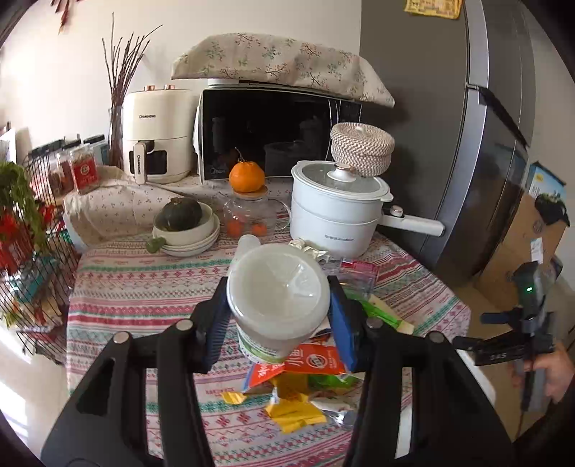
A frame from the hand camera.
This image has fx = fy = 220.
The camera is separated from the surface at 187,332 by 6.9 cm.
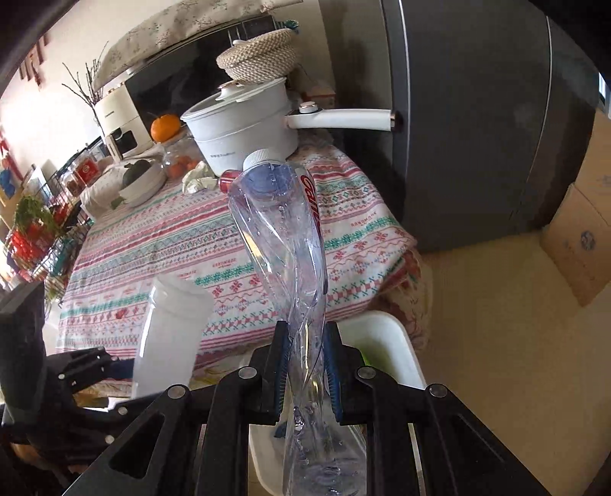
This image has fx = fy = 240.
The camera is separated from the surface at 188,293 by 16.1 cm.
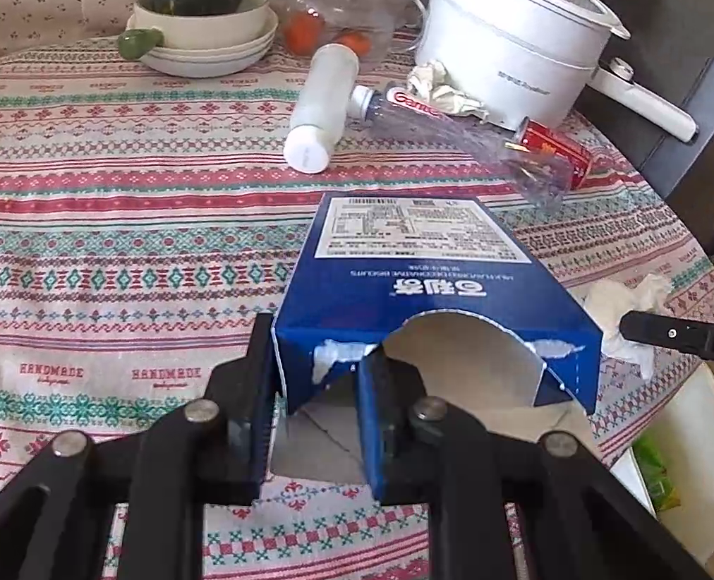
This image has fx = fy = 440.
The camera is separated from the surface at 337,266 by 12.7 cm.
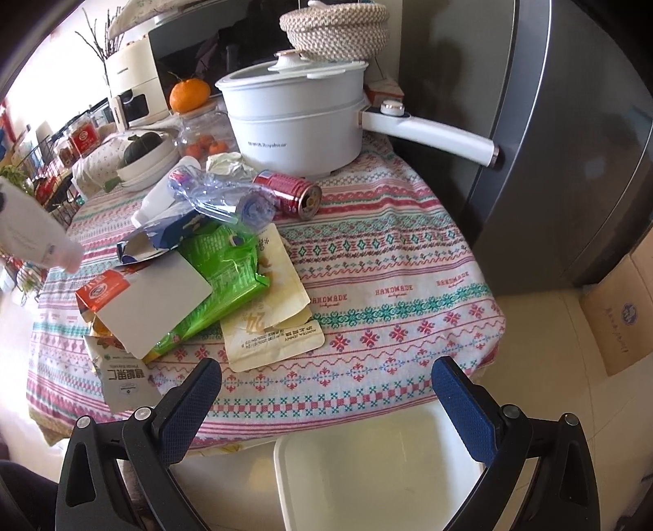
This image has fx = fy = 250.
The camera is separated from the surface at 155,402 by 19.2 cm.
